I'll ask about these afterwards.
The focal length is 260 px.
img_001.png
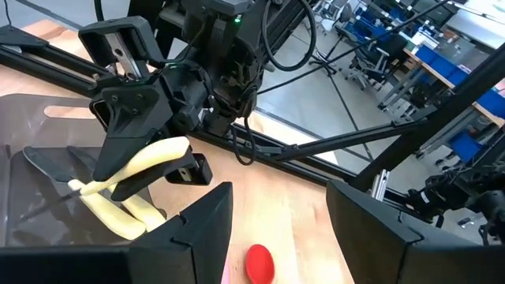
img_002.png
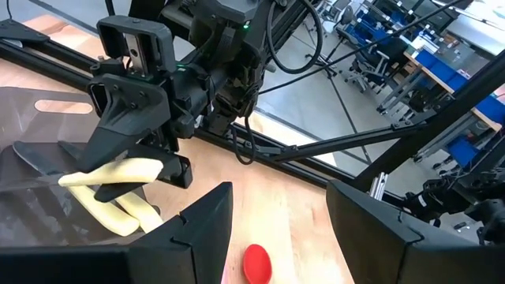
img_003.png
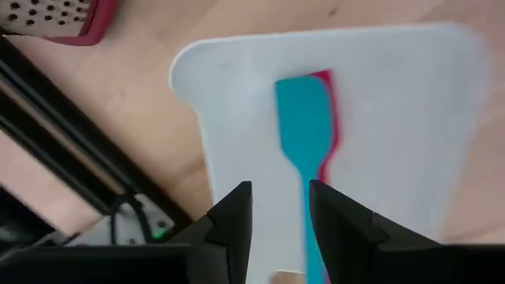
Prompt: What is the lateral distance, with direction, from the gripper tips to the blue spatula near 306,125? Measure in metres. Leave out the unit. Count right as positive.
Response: 0.026

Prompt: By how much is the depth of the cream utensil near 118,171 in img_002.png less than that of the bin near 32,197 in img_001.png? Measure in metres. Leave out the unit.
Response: 0.086

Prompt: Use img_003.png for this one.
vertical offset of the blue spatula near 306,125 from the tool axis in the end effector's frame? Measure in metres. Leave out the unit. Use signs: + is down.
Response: -0.007

